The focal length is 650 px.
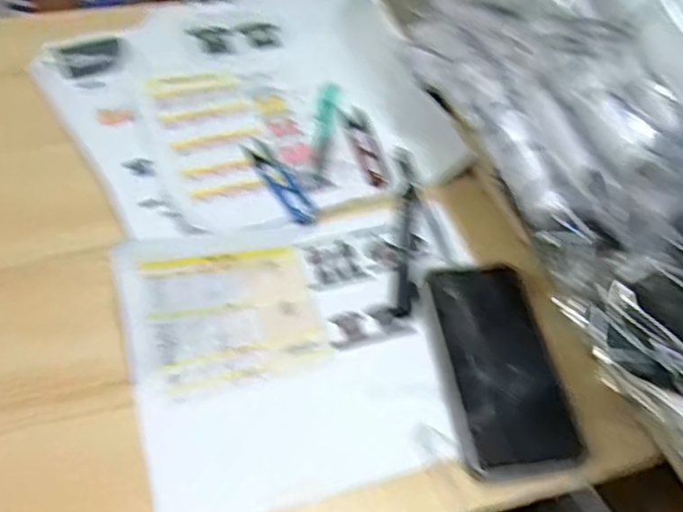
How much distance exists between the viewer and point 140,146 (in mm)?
575

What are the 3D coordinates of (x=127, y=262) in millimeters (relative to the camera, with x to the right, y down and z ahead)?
(-161, 5, 481)

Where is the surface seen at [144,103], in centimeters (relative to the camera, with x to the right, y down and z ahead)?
(-18.7, -14.5, 60.8)

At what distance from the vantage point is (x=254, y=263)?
1.684ft

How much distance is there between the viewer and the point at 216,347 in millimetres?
469

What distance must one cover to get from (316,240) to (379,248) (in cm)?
5.2

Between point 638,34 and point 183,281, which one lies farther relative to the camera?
point 183,281

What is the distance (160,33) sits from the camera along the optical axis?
0.655m

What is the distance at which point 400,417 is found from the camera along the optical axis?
17.55 inches

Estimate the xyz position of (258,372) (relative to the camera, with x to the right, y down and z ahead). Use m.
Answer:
(-0.059, 0.083, 0.461)

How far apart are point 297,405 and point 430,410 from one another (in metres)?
0.091

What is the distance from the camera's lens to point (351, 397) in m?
0.456

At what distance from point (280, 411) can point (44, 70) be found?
1.419 feet

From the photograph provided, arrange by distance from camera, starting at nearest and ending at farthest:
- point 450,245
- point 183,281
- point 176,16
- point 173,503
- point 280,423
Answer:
point 173,503 → point 280,423 → point 183,281 → point 450,245 → point 176,16

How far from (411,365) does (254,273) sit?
139 millimetres

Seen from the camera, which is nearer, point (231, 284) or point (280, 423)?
point (280, 423)

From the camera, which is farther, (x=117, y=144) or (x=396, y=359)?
(x=117, y=144)

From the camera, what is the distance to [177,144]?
0.585 meters

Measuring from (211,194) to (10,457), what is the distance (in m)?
0.254

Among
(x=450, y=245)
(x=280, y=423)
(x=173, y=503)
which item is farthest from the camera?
(x=450, y=245)

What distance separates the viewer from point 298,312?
1.613 feet

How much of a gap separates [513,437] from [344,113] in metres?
0.327

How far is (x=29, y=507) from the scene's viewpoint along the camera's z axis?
1.282ft
